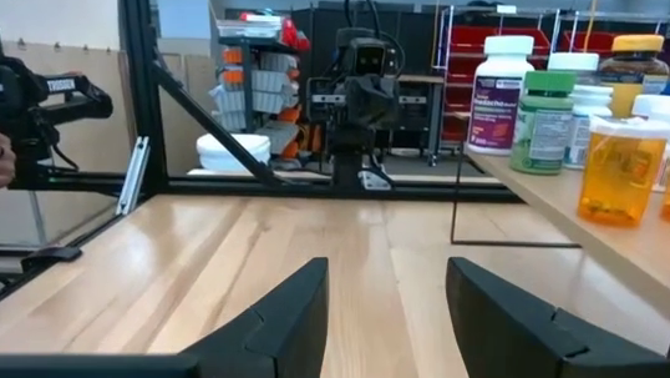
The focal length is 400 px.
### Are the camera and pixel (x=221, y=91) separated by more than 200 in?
No

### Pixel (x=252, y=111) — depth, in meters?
2.728 m

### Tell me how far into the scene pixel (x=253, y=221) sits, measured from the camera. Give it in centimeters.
64.9 cm

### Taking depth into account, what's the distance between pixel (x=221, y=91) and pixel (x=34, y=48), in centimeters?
97.9 cm

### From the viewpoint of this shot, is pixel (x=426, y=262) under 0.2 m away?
No

